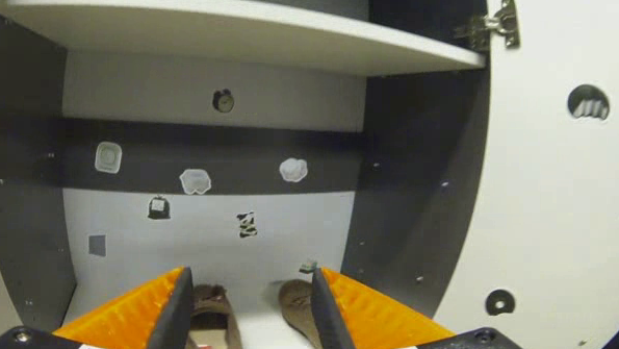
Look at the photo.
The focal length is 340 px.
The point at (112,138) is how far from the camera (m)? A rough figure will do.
0.40
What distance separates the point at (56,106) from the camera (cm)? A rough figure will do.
33
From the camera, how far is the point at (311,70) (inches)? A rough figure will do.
20
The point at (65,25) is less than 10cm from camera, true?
No
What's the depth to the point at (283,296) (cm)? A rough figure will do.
49
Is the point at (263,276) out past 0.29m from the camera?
Yes
